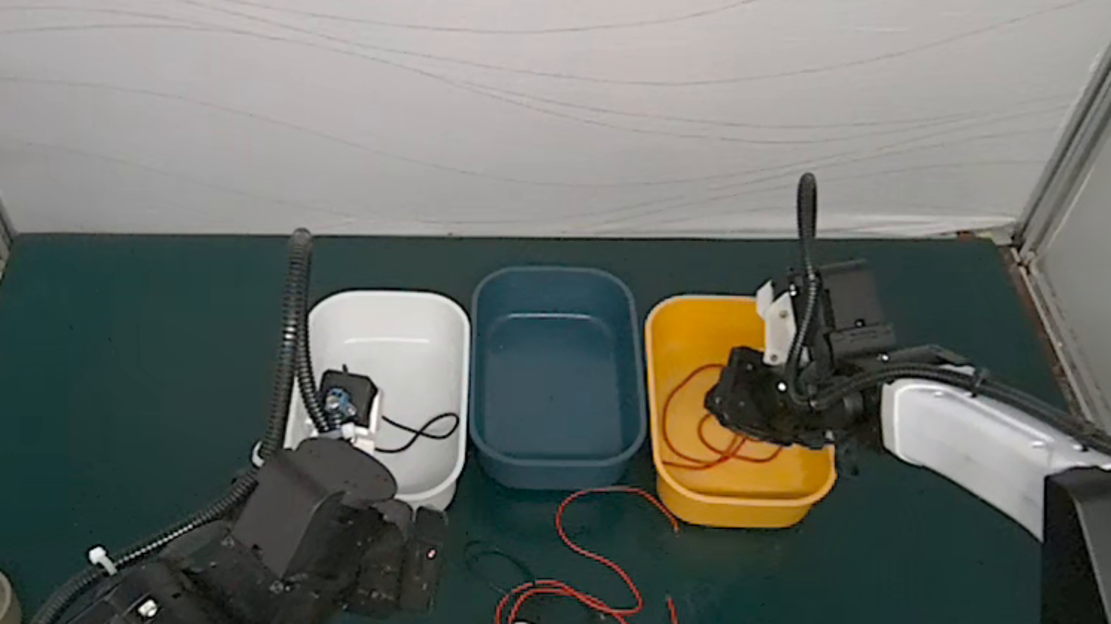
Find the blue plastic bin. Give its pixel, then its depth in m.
(560, 358), 1.128 m
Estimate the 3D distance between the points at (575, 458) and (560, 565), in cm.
9.8
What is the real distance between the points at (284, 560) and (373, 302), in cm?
56.8
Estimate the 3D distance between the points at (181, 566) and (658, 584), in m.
0.524
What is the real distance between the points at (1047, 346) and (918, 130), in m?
0.268
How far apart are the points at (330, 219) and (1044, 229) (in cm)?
81.8
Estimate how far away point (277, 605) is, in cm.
53.2
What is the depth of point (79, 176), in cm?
118.9
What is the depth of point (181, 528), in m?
0.560
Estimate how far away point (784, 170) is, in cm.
118.5
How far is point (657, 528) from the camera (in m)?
1.007
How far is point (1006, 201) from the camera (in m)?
1.241
